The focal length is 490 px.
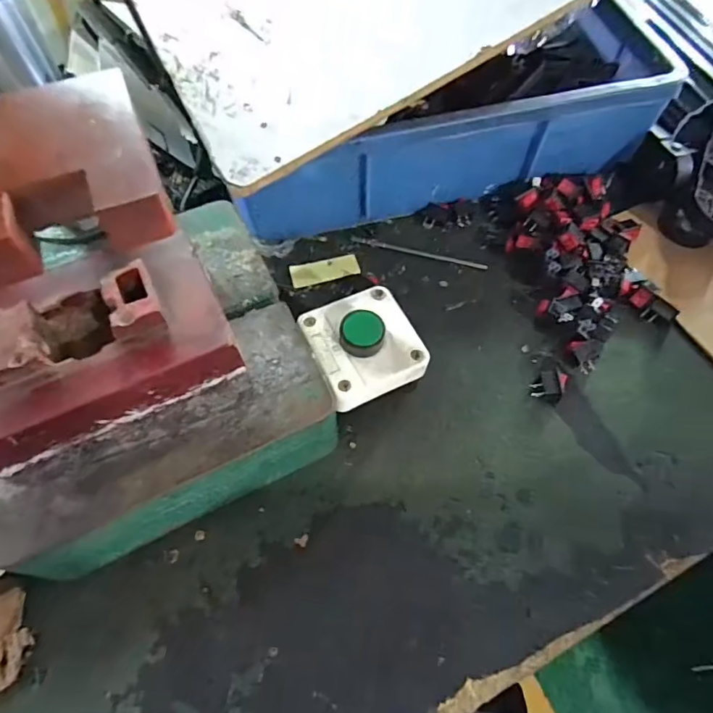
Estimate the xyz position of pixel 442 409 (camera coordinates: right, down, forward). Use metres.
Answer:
(0.062, 0.038, 0.349)

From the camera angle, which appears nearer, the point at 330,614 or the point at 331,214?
the point at 330,614

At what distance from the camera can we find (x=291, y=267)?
16.13 inches

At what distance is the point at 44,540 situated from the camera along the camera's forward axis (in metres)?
0.245

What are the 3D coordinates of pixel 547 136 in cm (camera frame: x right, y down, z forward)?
(15.1, -17.4, 38.4)

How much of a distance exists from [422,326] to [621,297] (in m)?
0.159

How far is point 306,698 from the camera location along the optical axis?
0.884ft

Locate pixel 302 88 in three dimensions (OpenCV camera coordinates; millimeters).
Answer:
(-31, -155, 282)

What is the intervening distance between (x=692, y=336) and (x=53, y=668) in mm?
481

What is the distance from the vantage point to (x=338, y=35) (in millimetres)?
287

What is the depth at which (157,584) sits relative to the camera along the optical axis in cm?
29.6

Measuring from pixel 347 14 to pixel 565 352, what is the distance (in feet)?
0.881

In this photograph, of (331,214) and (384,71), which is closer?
(384,71)

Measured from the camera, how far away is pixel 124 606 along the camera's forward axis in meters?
0.291

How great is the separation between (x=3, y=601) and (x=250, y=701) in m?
0.156

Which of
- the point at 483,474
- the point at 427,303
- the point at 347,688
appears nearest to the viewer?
the point at 347,688

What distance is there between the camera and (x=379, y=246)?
423 mm

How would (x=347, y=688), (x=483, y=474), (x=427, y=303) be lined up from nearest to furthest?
(x=347, y=688)
(x=483, y=474)
(x=427, y=303)

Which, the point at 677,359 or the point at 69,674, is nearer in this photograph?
the point at 69,674

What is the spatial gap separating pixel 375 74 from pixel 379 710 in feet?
1.185

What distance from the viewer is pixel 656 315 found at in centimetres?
37.6

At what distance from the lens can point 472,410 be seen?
350 millimetres

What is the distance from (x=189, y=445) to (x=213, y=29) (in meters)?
0.246
